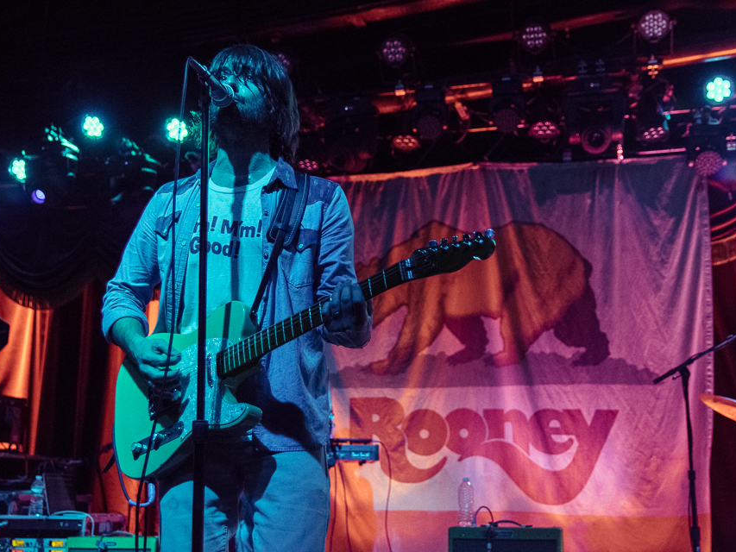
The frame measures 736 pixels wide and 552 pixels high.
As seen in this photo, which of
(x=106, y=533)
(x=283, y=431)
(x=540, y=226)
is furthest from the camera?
(x=540, y=226)

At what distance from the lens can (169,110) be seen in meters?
6.72

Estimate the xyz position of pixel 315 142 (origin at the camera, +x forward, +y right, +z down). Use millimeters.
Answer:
(6788, -493, -1249)

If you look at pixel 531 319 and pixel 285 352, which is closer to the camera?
pixel 285 352

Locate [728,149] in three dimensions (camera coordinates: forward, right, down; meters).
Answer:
(6.36, 3.16, -1.11)

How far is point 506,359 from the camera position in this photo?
260 inches

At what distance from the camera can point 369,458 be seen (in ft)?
19.2

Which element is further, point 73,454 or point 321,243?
point 73,454

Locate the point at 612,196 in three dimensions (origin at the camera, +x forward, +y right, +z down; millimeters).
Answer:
(6731, 2266, -741)

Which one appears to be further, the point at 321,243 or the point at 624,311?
the point at 624,311

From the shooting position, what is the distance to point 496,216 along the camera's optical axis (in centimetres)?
693

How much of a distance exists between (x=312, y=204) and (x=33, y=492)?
4.97m

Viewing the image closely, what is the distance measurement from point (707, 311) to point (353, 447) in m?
3.31

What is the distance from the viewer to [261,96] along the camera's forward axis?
2269mm

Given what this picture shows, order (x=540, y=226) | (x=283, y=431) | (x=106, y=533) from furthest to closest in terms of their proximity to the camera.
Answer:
(x=540, y=226) > (x=106, y=533) > (x=283, y=431)

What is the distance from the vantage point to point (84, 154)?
23.0ft

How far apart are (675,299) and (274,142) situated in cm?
507

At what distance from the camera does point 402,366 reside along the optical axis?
6.77 meters

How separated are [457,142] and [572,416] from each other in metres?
2.65

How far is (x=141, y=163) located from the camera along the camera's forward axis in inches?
275

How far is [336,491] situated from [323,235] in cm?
492

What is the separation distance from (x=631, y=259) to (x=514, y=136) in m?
1.68

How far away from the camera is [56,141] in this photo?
6.99 m
